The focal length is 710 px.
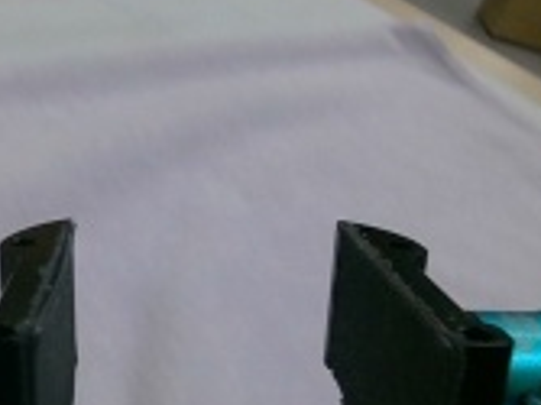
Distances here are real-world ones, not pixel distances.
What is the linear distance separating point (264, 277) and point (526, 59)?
261.9cm

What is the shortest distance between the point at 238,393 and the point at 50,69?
18.1 centimetres

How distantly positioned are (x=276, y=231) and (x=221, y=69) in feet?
0.412

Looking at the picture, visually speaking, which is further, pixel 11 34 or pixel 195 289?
pixel 11 34

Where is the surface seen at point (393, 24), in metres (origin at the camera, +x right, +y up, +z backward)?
(0.078, 0.117, -0.497)

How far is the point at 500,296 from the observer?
0.283m

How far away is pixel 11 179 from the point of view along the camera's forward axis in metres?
0.238

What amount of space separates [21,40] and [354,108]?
6.65 inches

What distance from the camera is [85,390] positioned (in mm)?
181

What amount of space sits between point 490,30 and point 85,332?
2.767 meters

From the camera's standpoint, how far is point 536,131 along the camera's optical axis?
0.425m

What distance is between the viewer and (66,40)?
0.334 meters

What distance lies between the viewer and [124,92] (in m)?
0.313

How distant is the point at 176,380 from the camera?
0.195 meters

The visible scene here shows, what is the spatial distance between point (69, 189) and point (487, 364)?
0.195 metres

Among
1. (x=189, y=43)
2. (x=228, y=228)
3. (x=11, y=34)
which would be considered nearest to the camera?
(x=228, y=228)

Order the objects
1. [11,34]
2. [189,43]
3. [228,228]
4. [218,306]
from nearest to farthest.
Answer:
[218,306], [228,228], [11,34], [189,43]

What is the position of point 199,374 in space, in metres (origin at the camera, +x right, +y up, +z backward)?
(-0.021, -0.049, -0.200)

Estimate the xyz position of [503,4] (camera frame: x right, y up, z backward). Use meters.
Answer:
(0.798, 0.691, -2.720)

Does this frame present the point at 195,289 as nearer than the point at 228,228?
Yes

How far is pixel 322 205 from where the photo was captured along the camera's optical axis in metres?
0.292

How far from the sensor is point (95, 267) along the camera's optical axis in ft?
0.718
